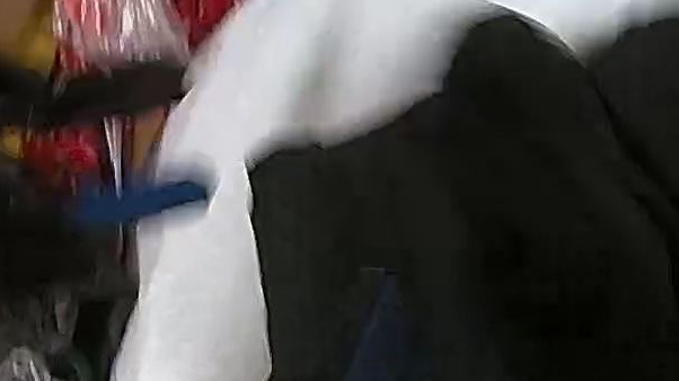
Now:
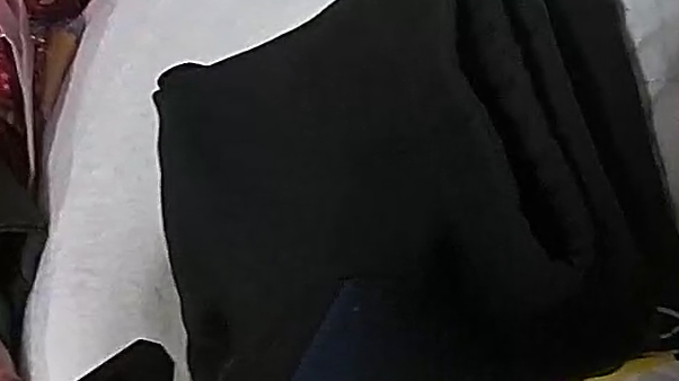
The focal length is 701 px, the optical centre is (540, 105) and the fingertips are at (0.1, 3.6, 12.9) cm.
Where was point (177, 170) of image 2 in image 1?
[274, 237]
